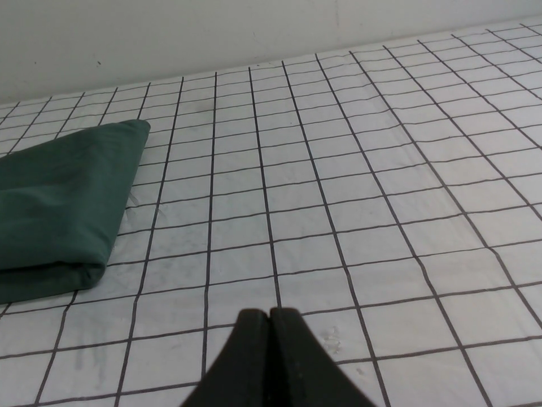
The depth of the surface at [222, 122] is 54.9 centimeters.
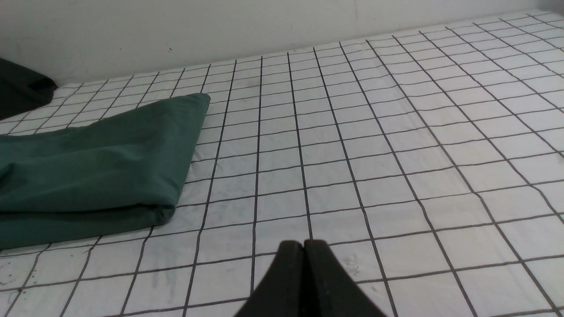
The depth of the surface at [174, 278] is 29.6 centimeters.
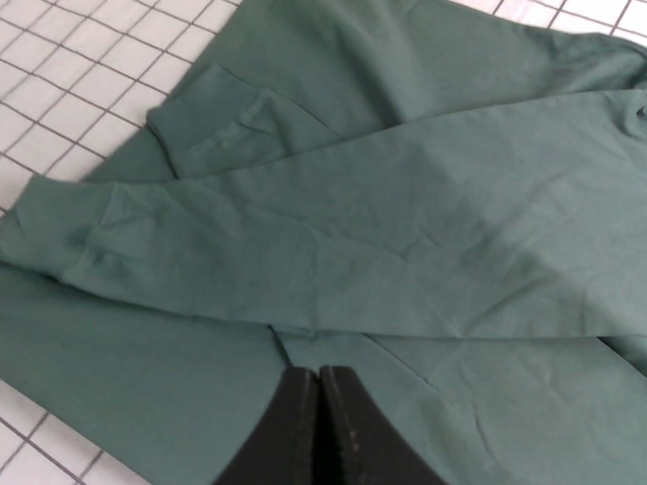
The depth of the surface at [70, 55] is 55.8 centimeters.
